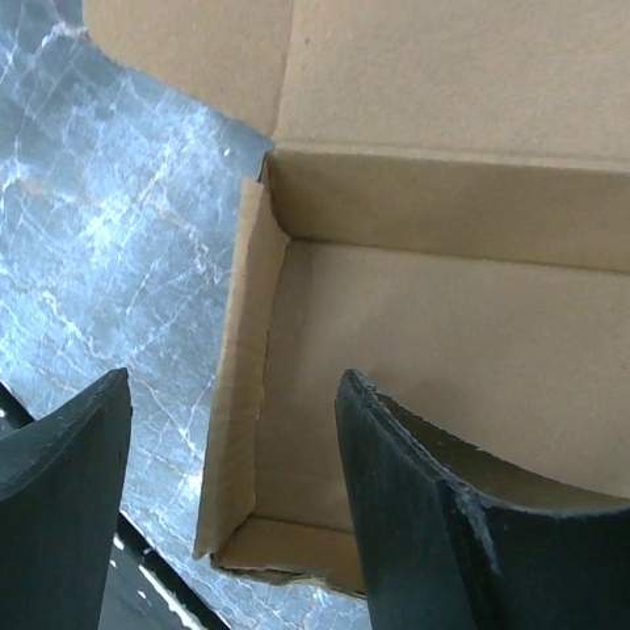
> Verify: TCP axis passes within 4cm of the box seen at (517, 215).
no
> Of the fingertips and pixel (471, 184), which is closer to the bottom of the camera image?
the fingertips
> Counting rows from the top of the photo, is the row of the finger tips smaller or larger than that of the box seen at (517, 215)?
larger
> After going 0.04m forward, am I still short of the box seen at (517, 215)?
no
